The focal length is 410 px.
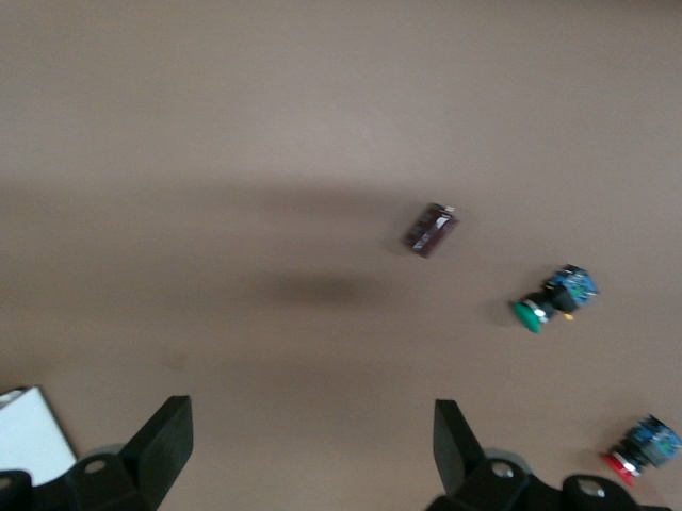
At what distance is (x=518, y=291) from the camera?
0.446 m

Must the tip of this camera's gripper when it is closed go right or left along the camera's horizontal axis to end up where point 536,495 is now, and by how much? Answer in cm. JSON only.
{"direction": "right", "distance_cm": 5.8}

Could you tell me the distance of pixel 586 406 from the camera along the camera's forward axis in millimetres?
478

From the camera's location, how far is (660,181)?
0.419m

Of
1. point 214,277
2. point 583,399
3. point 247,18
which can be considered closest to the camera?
point 247,18

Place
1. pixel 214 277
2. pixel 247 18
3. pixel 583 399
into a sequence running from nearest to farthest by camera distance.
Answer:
pixel 247 18, pixel 214 277, pixel 583 399

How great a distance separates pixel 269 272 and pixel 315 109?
0.572 ft

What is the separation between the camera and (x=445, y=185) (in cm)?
42.1

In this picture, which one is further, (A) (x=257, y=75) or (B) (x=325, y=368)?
(B) (x=325, y=368)

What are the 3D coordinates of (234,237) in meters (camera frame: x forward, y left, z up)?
(0.435, 0.115, 0.020)

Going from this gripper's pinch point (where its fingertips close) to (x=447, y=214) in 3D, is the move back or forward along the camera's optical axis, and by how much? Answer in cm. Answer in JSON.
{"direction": "forward", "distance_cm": 24.2}

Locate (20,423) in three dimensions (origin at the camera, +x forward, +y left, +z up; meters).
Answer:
(0.443, 0.350, -0.180)

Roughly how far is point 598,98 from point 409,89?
0.186 m

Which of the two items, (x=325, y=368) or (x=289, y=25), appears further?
(x=325, y=368)

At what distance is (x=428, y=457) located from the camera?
0.495m

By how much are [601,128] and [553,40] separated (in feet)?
0.322

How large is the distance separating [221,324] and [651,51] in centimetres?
51.4

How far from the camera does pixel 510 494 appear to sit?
0.096m

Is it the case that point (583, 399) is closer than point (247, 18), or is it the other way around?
point (247, 18)

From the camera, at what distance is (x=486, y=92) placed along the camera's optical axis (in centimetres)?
40.1

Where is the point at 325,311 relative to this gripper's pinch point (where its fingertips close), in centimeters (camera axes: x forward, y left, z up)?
(28.9, 0.9, 0.0)

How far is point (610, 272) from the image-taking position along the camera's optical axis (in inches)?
17.38

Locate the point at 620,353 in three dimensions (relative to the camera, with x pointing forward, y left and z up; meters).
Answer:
(0.463, -0.314, -0.110)

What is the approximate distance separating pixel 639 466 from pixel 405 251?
1.218 feet

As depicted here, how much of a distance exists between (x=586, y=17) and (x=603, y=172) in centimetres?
14.8

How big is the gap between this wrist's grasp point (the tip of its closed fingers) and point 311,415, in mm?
344

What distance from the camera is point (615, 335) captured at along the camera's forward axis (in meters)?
0.458
